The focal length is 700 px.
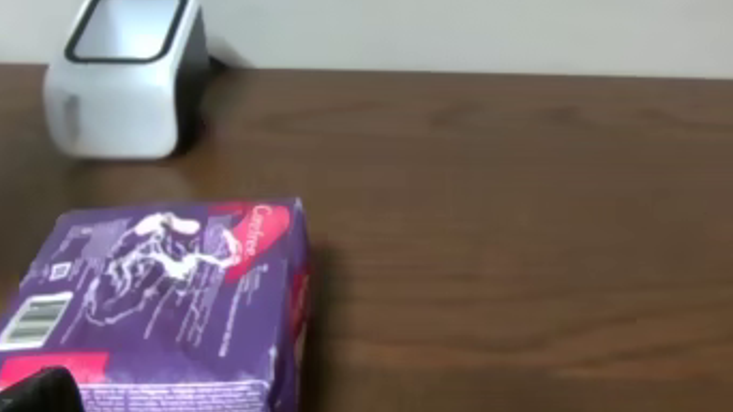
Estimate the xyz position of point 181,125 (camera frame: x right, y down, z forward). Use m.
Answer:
(-0.125, -0.055, 0.483)

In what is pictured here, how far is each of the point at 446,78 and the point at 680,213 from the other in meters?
0.242

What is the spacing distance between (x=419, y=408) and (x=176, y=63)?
0.283 meters

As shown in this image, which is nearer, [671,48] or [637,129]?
[637,129]

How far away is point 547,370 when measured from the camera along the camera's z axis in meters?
0.314

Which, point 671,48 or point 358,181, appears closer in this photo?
point 358,181

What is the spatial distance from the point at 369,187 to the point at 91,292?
0.671ft

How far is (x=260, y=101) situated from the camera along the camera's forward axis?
56.1 centimetres

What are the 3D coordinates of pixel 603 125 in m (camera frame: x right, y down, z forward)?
(0.177, -0.060, 0.503)

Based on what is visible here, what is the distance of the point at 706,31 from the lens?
547 mm

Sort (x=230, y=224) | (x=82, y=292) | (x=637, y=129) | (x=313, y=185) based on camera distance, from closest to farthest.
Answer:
(x=82, y=292), (x=230, y=224), (x=313, y=185), (x=637, y=129)

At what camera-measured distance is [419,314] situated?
35.0cm

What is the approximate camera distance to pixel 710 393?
0.296 meters

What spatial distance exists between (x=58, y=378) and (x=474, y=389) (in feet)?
0.776

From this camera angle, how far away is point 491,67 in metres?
0.585

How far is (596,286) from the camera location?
0.359m

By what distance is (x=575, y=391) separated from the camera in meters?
0.302

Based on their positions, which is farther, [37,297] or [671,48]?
[671,48]

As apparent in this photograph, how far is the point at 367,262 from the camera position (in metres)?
0.385

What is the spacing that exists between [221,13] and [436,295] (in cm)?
34.3

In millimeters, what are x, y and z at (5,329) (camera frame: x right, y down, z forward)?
(-132, 45, 268)

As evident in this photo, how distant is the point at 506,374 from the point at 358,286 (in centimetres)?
9.4

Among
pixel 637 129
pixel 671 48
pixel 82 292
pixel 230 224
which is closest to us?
pixel 82 292
